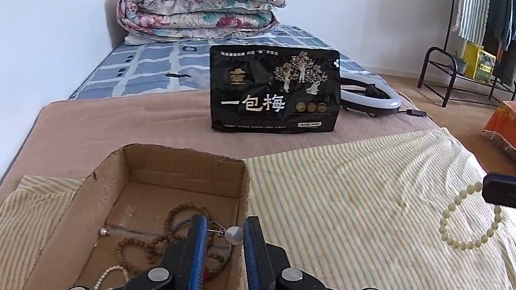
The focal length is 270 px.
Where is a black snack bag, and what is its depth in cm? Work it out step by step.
Position in the image: (263, 89)
Opposite edges: (273, 132), (276, 46)
Size in the image = √((276 - 273)² + (132 - 46)²) = 86 px
Real size ≈ 15.1 cm
Distance from the camera = focal length × real size / size in the image = 270 × 15.1 / 86 = 47.4 cm
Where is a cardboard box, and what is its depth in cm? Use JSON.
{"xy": [131, 192], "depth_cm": 33.2}
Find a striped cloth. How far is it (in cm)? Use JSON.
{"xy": [354, 212], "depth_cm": 31.8}
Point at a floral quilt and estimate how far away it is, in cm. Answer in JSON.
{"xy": [206, 5], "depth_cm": 101.5}
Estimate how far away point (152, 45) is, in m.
1.03
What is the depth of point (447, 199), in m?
0.32
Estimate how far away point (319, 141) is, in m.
0.45
